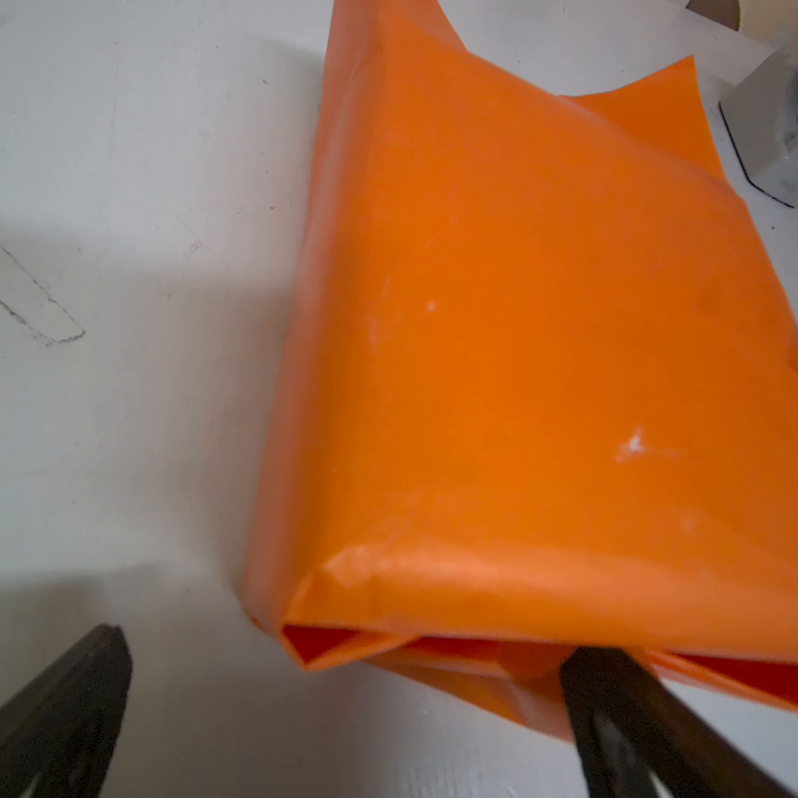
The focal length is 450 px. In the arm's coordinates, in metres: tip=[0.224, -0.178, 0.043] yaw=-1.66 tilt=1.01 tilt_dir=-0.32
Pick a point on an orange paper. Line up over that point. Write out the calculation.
Orange paper: pixel (560, 463)
Going straight down, the gripper lands at: (304, 650)
Offset right in the picture ≈ 0.028 m
Offset up in the picture ≈ 0.030 m
Picture right, in the arm's axes = (cos(yaw), sin(yaw)) = (cos(-1.66), sin(-1.66)) = (-0.089, -0.996)
Picture up, in the arm's axes = (-sin(yaw), cos(yaw)) = (0.996, -0.089)
Move = offset right * picture right + offset up * picture up = 0.028 * (-0.089, -0.996) + 0.030 * (0.996, -0.089) = (0.027, -0.031) m
Target = tip + move = (0.224, -0.178) + (0.027, -0.031) = (0.251, -0.209) m
Length of the move = sqrt(0.027^2 + (-0.031)^2) = 0.041 m
Already lined up (within 0.02 m)? 0.041 >= 0.02, so no
